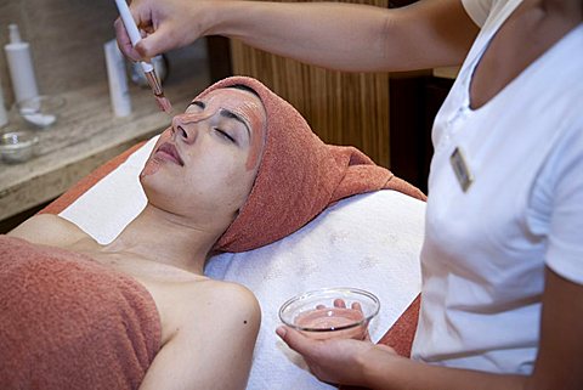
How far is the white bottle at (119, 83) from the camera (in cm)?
273.2
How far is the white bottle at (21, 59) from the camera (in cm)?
272.7
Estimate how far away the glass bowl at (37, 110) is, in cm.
272.1
